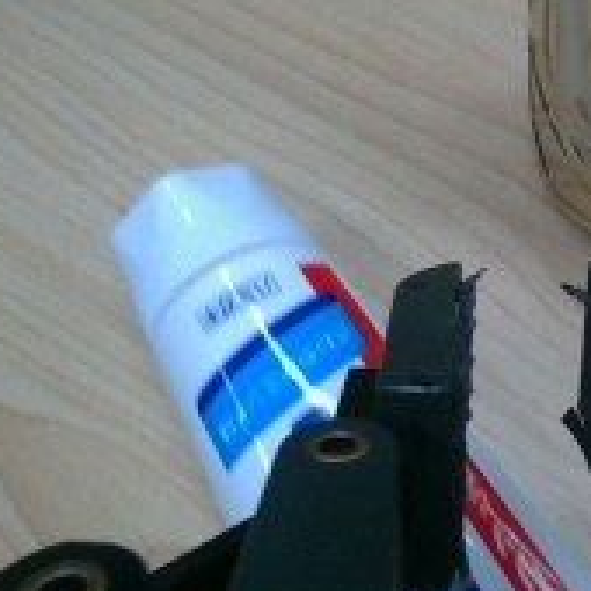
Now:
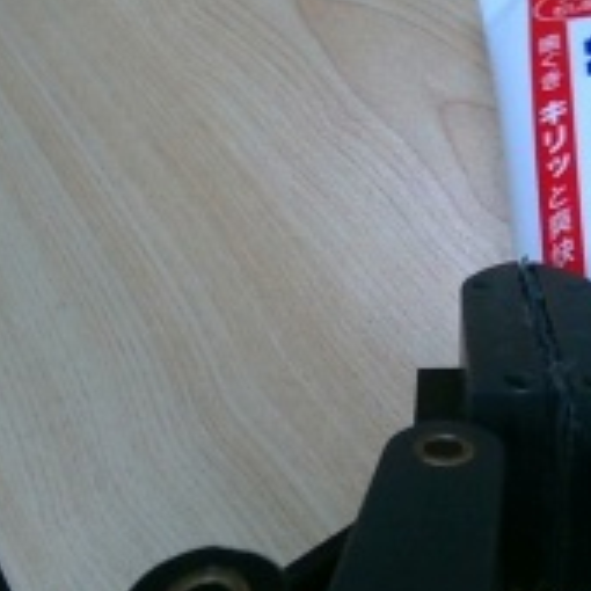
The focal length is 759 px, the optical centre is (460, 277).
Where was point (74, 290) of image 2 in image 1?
out of view
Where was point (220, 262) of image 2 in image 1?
out of view
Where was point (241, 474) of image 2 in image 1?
out of view
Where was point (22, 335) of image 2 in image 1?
out of view
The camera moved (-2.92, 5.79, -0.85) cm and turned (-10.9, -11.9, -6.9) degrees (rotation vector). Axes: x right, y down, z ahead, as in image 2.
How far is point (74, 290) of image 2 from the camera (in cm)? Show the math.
Match in image 1: out of view, so can't triangulate
Depth by eye ≈ 17.1 cm
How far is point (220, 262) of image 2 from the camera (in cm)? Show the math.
Match in image 1: out of view, so can't triangulate
Depth by eye ≈ 16.6 cm
